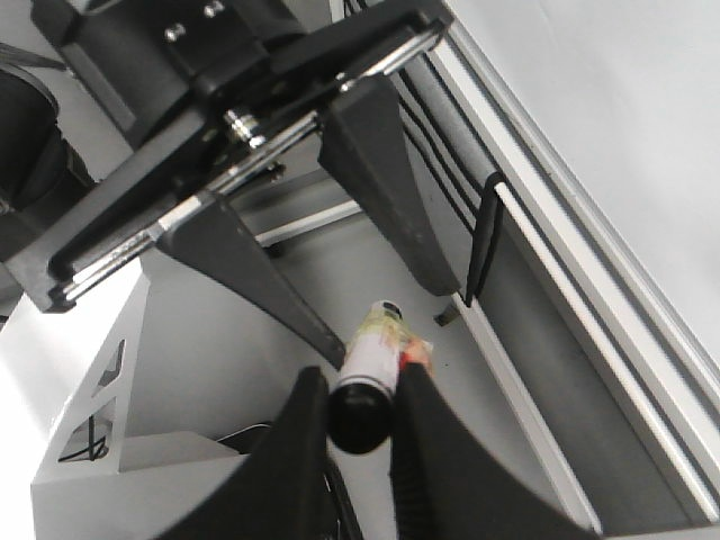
Which sits further from the lens, the surface at (105, 347) or the surface at (170, 492)? Tell me briefly. Answer: Probably the surface at (170, 492).
Is the surface at (242, 107) further away from the camera than the surface at (169, 401)? Reply YES or NO. Answer: NO.
Estimate the camera's range to the surface at (251, 521). Answer in a sentence. Answer: Its depth is about 2.5 inches.
Pick the nearer of the surface at (491, 276) and the surface at (177, 144). Answer in a sentence. Answer: The closer one is the surface at (177, 144).
